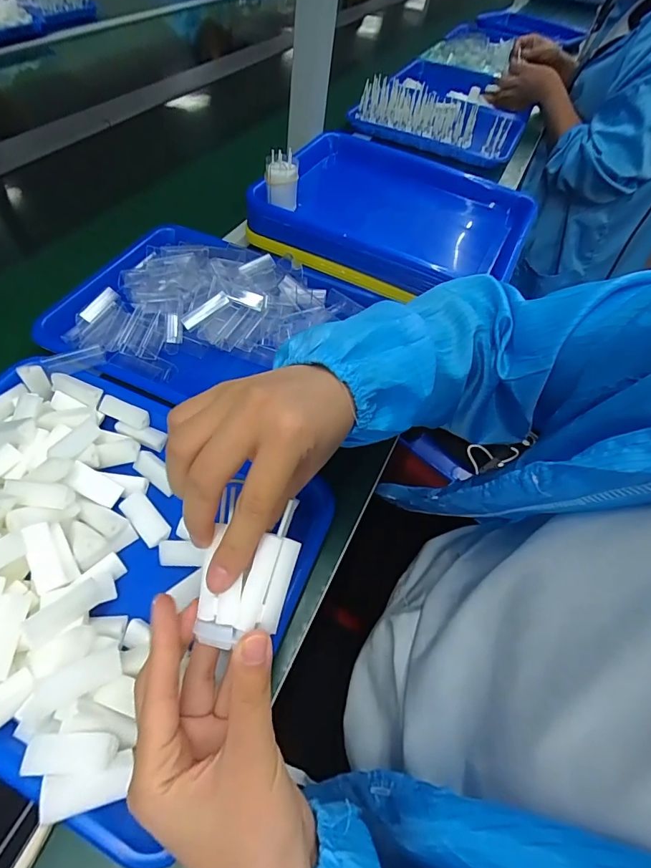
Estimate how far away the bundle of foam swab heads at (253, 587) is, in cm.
21.7
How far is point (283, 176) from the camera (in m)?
0.519
